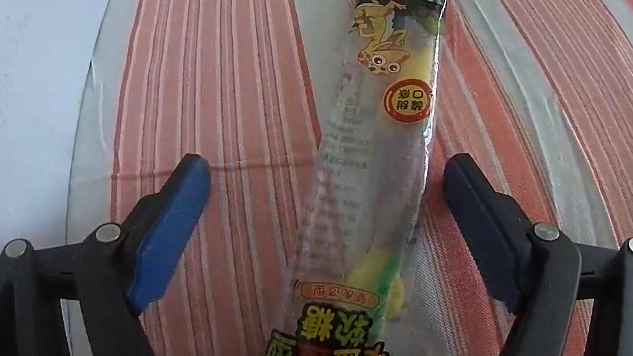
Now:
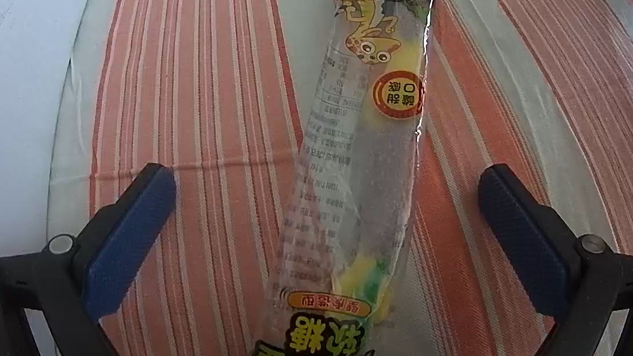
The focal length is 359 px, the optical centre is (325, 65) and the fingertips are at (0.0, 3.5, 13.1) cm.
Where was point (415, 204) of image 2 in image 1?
[427, 204]
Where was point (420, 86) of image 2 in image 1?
[429, 92]
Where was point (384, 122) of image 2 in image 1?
[393, 127]
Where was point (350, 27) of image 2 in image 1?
[362, 42]
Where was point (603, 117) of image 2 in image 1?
[607, 125]
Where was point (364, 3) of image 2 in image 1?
[375, 19]
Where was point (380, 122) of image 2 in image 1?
[390, 127]
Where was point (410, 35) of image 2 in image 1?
[419, 46]
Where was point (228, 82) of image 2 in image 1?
[250, 88]
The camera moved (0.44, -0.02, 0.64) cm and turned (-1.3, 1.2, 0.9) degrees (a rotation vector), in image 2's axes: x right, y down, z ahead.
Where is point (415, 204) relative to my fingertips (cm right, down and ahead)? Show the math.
Match in image 1: (427, 204)
Lens distortion: too large to triangulate
Depth ≈ 10.7 cm
Right of the camera ≈ 2.9 cm
Down from the camera ≈ 4.5 cm
From the fingertips = (right, down, depth) - fingertips = (2.9, 4.5, 10.7) - (0.0, 3.5, 13.1) = (2.9, 1.0, -2.4) cm
Between the fingers? maybe
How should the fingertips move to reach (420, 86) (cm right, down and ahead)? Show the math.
Match in image 1: (429, 92)
Lens distortion: small
Corrected for the turn = (429, 92) rotated by (1.3, -1.2, -0.9) degrees = (421, 82)
Shift in y = 82 - 86 = -4 px, too small to triangulate
Depth ≈ 11.7 cm
Right of the camera = (x - centre x) * depth / focal length = (420 - 325) * 11.7 / 359 = 3.1 cm
Down from the camera = (y - centre y) * depth / focal length = (86 - 65) * 11.7 / 359 = 0.7 cm
From the fingertips = (right, down, depth) - fingertips = (3.1, 0.7, 11.7) - (0.0, 3.5, 13.1) = (3.1, -2.8, -1.4) cm
Between the fingers? no
